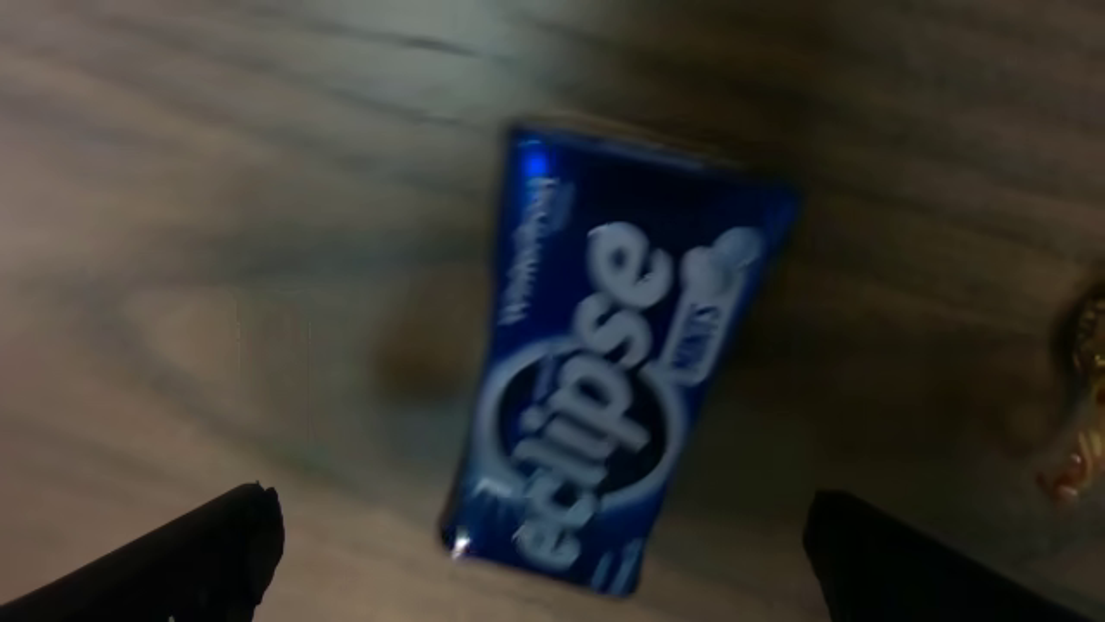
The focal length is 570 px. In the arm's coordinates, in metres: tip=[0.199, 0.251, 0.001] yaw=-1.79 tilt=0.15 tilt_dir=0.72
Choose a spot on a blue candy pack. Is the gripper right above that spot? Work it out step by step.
Blue candy pack: pixel (643, 230)
Spot straight below the gripper: (551, 490)
Gap right in the picture: about 0.012 m
Gap up in the picture: about 0.049 m
Picture right, in the arm's axes = (cos(yaw), sin(yaw)) = (cos(-1.79), sin(-1.79)) = (-0.217, -0.976)
Picture up, in the arm's axes = (-sin(yaw), cos(yaw)) = (0.976, -0.217)
Move = gap right * picture right + gap up * picture up = 0.012 * (-0.217, -0.976) + 0.049 * (0.976, -0.217) = (0.045, -0.022) m
Goal = tip + move = (0.199, 0.251) + (0.045, -0.022) = (0.244, 0.229) m
Length of the move = sqrt(0.045^2 + (-0.022)^2) = 0.050 m
Lined up (within 0.02 m)? 0.050 >= 0.02, so no
